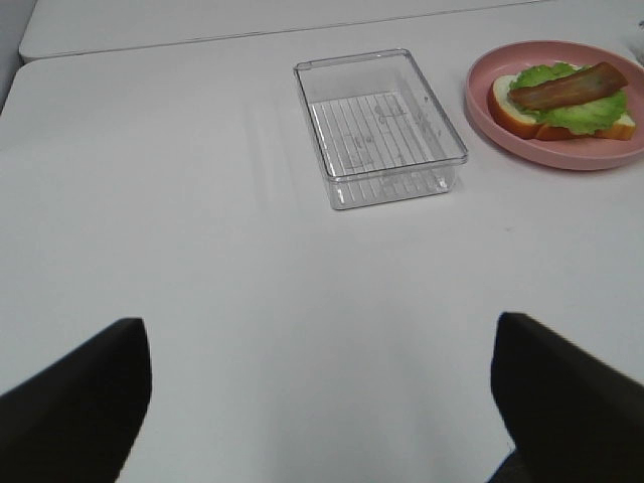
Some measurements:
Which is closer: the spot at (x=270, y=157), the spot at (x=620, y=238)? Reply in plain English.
That would be the spot at (x=620, y=238).
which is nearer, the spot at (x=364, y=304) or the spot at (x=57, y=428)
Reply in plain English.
It looks like the spot at (x=57, y=428) is nearer.
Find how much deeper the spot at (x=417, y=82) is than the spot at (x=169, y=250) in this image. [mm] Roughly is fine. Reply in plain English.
Just about 92 mm.
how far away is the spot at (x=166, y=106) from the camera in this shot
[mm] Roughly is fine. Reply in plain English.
Estimated at 586 mm.
